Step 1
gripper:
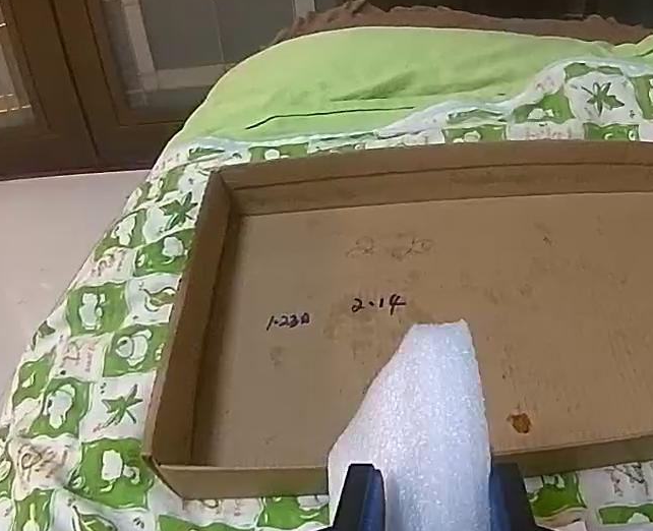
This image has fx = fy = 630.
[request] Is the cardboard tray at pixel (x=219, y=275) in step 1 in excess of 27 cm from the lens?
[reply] Yes
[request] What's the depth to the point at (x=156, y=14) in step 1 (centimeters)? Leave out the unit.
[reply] 121.5
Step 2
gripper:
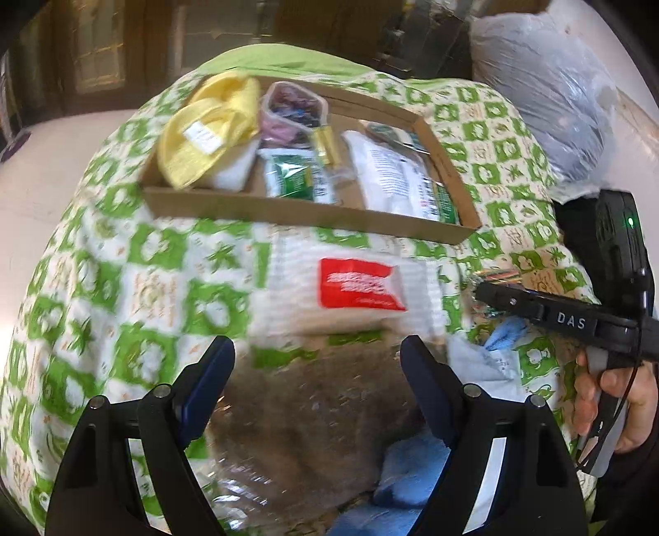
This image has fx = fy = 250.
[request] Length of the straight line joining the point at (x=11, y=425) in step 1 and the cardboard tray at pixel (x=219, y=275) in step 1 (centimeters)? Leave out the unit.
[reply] 16.4
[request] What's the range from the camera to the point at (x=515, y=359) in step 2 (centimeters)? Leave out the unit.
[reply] 16.2
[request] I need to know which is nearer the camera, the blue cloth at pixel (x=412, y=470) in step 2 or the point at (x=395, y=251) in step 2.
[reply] blue cloth at pixel (x=412, y=470) in step 2
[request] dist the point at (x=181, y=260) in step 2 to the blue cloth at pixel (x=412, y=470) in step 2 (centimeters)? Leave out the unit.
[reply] 19.6
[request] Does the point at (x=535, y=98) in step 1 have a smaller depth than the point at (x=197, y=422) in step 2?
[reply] No
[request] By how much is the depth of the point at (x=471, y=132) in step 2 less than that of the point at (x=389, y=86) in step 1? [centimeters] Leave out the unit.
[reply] 19.3
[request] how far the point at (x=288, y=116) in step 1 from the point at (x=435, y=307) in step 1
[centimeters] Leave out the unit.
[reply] 23.1
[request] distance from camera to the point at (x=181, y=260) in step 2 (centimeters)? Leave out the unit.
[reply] 15.4
